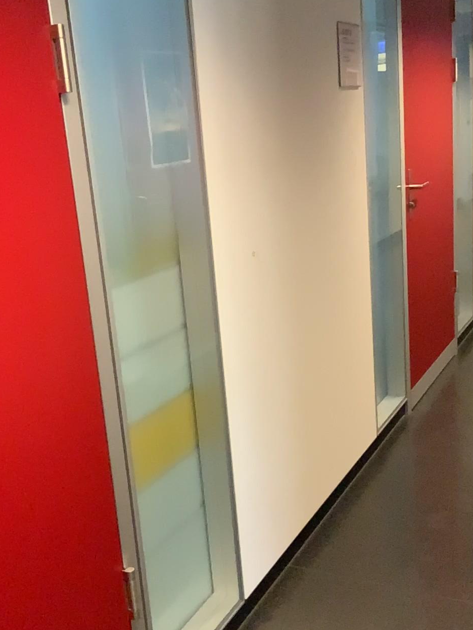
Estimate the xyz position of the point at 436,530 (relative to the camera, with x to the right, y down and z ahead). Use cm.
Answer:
(68, 74, 276)

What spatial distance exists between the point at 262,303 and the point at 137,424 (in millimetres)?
592

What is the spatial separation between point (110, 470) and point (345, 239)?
60.6 inches

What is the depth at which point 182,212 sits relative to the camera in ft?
6.82

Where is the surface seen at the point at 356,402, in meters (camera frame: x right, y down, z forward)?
(0.47, 0.34, 3.14)

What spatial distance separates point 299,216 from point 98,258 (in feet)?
3.51

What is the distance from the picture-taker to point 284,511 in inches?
102

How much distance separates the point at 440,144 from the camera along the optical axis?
13.1 feet

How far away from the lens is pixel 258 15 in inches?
89.3

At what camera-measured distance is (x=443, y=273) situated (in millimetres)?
4367

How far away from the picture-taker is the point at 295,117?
251 cm

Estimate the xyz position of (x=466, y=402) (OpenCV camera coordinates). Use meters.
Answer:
(1.11, 0.42, 3.90)

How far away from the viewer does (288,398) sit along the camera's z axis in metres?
2.56

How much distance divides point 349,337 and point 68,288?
164cm

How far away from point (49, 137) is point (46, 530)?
0.75 metres

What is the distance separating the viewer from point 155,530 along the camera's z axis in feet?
6.92

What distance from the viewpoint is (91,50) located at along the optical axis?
1789mm
